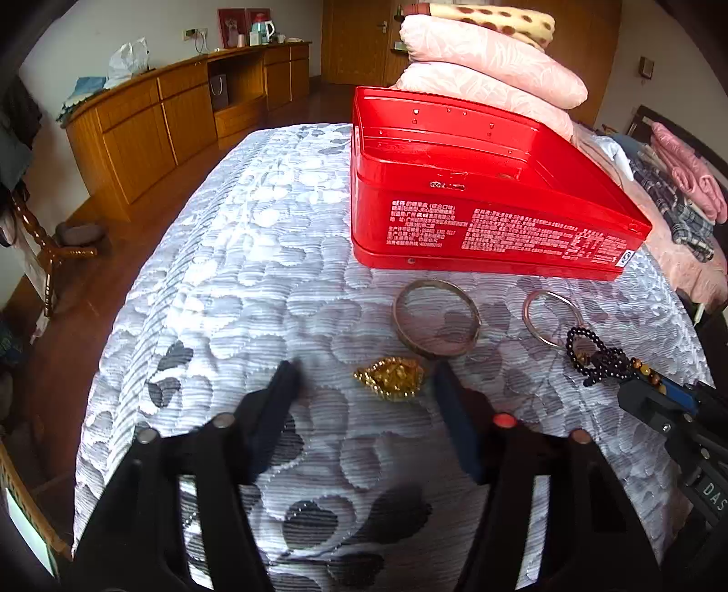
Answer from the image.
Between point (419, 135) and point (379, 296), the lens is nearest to point (379, 296).
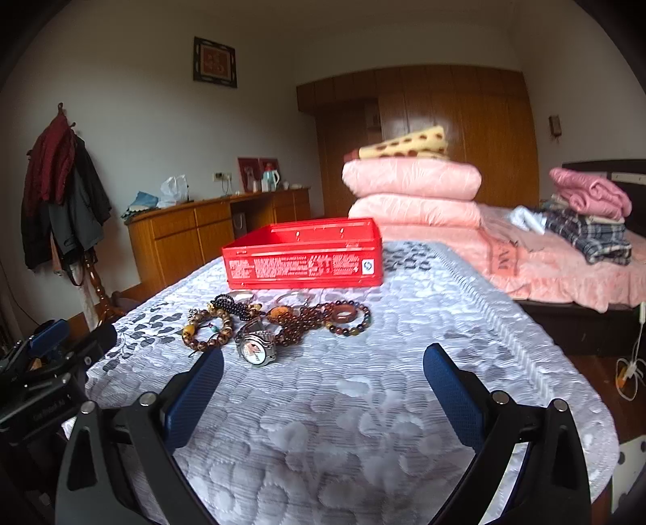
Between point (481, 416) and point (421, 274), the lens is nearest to point (481, 416).
